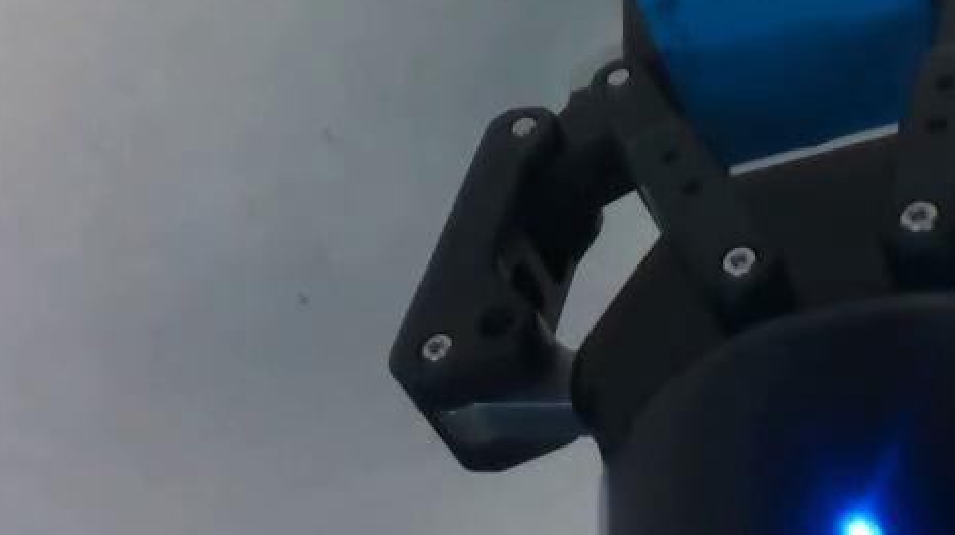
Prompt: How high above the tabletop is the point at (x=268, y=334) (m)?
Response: 0.000 meters

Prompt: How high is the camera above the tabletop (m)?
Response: 0.298 meters

